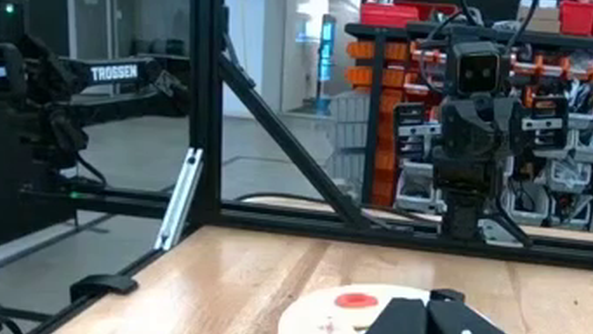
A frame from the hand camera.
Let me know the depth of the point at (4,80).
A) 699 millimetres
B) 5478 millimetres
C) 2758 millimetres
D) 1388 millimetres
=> A
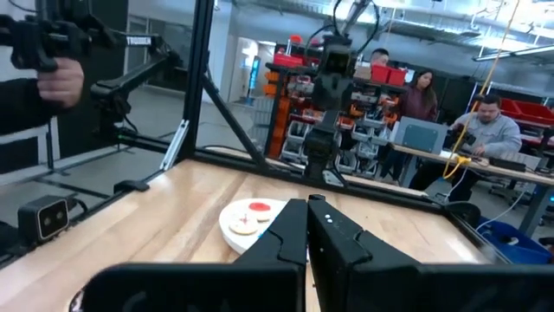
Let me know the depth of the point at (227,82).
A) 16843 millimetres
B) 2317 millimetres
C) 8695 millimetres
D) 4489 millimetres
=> D
